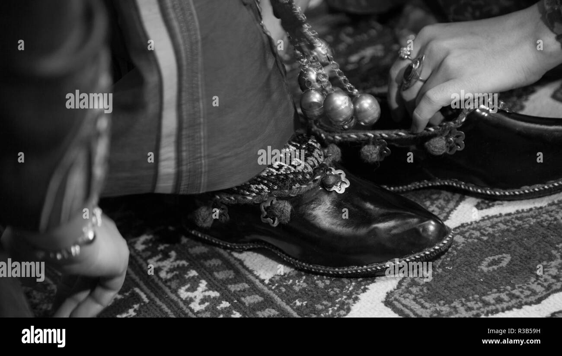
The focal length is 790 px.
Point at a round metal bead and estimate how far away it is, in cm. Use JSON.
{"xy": [339, 109], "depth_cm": 67.8}
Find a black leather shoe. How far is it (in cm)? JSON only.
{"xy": [324, 224], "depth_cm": 69.5}
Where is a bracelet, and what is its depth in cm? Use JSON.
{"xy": [78, 243], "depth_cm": 55.8}
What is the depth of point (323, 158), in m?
0.713
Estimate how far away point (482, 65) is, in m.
0.743
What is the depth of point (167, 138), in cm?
62.3
